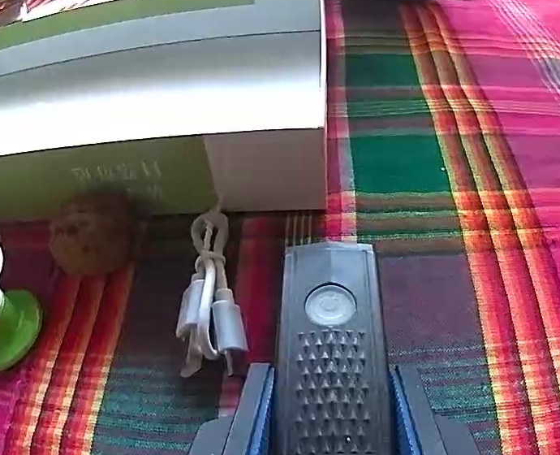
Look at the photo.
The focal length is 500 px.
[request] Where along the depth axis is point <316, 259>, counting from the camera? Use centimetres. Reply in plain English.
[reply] Point <316, 259> lies at roughly 13.5 cm from the camera.
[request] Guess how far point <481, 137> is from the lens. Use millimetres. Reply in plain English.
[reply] The range from the camera to point <481, 137> is 196 mm.
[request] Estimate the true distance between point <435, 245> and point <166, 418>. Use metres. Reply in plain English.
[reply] A string stretched from point <435, 245> to point <166, 418> would measure 0.100 m.
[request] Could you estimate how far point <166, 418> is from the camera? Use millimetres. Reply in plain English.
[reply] From the lens, point <166, 418> is about 129 mm away.
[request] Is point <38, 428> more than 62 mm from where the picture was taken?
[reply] Yes
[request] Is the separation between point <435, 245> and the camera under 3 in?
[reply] No
